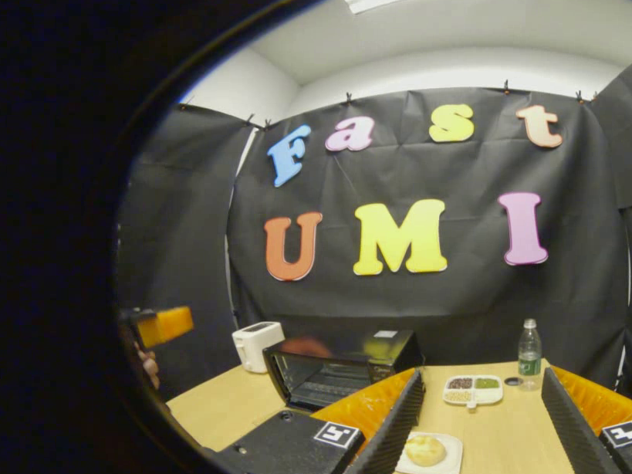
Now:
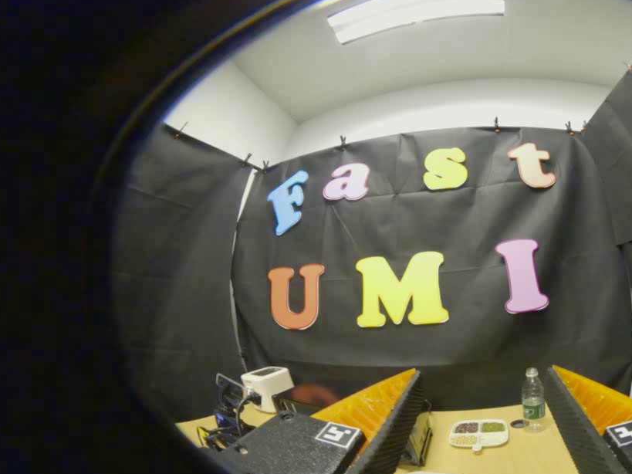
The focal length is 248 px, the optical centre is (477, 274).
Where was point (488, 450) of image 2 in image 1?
[483, 408]
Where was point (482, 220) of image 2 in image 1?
[486, 172]
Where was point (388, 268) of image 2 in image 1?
[388, 215]
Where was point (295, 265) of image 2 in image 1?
[293, 214]
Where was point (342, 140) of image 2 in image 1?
[347, 96]
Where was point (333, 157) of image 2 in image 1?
[338, 112]
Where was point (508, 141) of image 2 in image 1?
[517, 102]
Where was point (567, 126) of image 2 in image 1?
[577, 94]
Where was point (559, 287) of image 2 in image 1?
[558, 243]
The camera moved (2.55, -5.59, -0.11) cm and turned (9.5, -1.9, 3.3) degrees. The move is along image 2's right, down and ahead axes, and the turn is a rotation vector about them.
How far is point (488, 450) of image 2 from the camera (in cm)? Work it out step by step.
Match in image 1: (483, 408)
Lens distortion: too large to triangulate
Estimated depth: about 47.5 cm
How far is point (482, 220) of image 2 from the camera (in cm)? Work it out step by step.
Match in image 1: (486, 172)
Lens distortion: too large to triangulate
Estimated depth: about 98.3 cm
